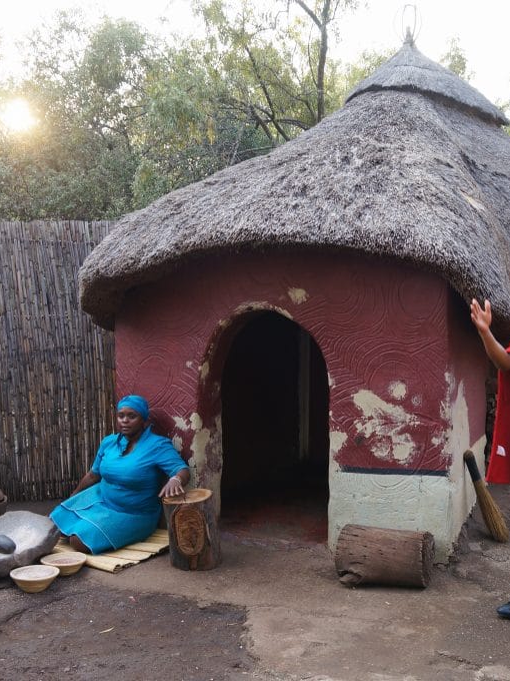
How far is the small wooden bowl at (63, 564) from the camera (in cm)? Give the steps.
Opposite edges: (40, 562), (86, 562)
True span: about 26.5 cm
Span in the image = 86 - 40 = 46 px
Focal length: about 690 px
Depth = focal length * true span / span in the image = 690 * 26.5 / 46 = 397.5 cm
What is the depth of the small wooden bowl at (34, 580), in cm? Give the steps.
Opposite edges: (10, 578), (59, 570)
True span: about 26.9 cm
Span in the image = sqrt((59 - 10)^2 + (578 - 570)^2) = 50 px
Depth = focal length * true span / span in the image = 690 * 26.9 / 50 = 371.2 cm
